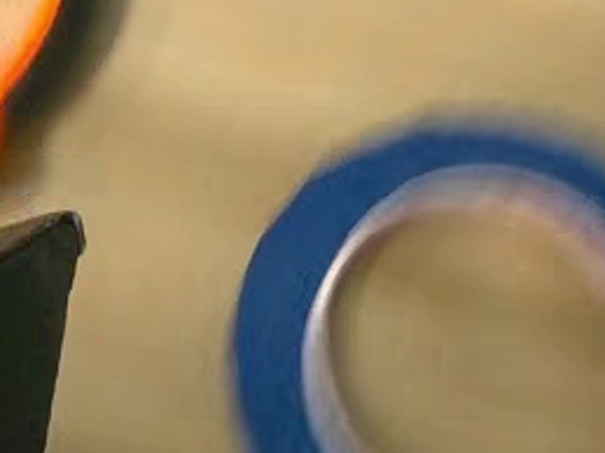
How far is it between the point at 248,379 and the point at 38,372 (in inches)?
4.15

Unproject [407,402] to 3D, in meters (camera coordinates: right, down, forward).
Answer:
(0.022, 0.036, 0.193)

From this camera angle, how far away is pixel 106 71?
8.94 inches

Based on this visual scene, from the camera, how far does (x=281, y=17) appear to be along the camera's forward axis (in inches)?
9.34

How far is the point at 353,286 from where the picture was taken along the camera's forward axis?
20.3cm

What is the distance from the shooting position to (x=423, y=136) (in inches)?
8.50

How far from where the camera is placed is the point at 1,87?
0.208m

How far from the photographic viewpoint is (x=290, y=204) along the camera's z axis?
0.207 metres

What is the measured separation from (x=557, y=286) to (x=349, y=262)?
4.7cm

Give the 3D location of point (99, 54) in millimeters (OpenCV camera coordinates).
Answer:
(-51, -43, 229)

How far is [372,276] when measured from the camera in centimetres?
20.4

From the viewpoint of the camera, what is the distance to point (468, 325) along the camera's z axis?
0.200 meters

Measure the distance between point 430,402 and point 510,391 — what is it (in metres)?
0.017

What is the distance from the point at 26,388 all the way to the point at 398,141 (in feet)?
0.464

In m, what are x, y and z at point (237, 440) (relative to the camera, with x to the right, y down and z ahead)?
(-0.013, 0.043, 0.190)

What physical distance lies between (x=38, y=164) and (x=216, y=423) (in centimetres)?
7.4

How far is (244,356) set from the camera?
0.195m
